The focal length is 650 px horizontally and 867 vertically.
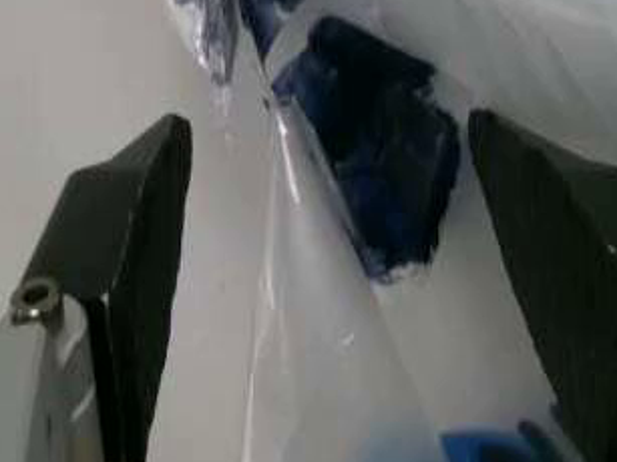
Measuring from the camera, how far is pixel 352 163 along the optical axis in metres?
0.15

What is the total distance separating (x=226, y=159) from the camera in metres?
0.23

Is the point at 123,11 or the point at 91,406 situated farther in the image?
the point at 123,11

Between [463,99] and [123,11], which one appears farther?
[123,11]

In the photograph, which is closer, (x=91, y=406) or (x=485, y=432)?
(x=91, y=406)

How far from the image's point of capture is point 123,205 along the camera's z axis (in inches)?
3.86

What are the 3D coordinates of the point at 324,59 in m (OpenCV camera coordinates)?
(0.003, -0.029, 0.144)

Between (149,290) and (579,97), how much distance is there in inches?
3.27

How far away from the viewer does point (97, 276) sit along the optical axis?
0.09m

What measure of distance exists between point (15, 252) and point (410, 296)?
414 mm

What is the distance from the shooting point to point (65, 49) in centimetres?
28.4

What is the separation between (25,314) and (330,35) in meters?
0.09

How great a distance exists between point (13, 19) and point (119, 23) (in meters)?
0.11

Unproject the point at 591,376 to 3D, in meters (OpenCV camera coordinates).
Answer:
(0.041, 0.016, 0.098)

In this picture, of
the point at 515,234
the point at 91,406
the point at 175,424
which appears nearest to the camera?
the point at 91,406

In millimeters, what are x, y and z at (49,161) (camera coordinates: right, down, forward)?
(-147, -30, 360)

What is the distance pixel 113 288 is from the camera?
8.6cm

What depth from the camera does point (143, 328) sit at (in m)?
0.10

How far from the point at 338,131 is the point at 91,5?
0.15 metres

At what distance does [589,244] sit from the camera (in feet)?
0.31

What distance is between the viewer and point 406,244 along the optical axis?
161 mm

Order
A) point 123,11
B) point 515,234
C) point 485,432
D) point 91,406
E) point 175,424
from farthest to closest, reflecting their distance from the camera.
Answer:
point 175,424 → point 123,11 → point 485,432 → point 515,234 → point 91,406

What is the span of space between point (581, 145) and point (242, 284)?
0.15m
